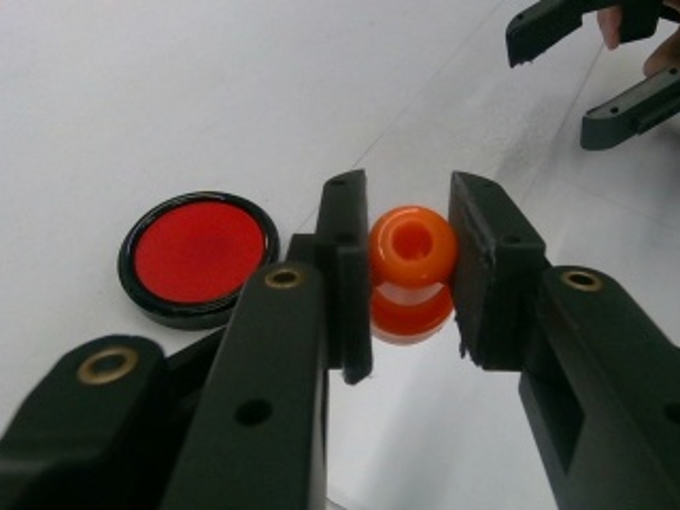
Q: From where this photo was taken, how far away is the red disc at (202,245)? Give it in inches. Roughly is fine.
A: Roughly 8 in.
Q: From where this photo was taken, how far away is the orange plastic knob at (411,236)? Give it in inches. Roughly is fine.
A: Roughly 4 in.
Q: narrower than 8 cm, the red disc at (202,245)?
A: Yes.
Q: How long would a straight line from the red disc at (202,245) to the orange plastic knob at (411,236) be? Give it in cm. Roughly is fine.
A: Roughly 13 cm.
